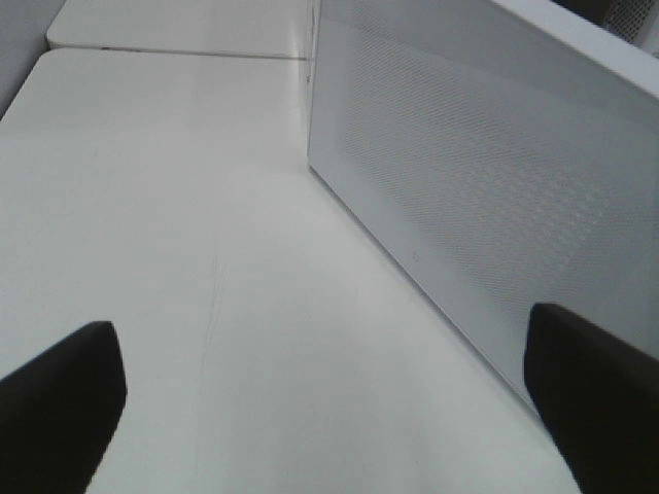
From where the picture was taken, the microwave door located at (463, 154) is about 13.8 in away.
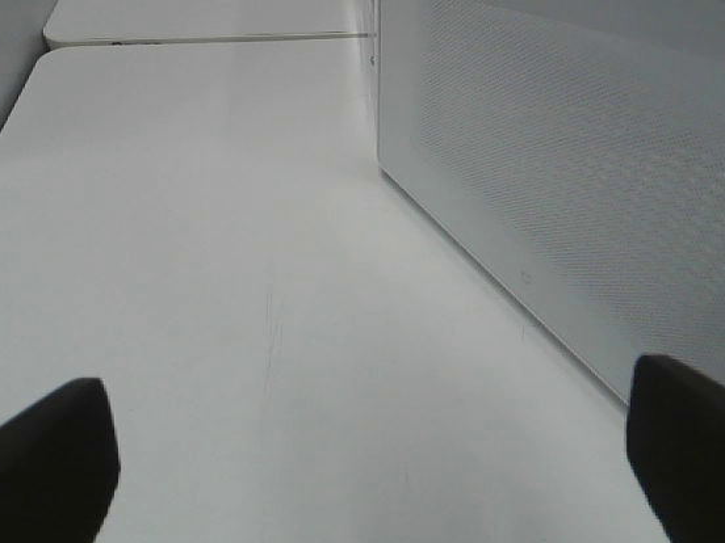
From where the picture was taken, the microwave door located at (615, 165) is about 12.3 in away.
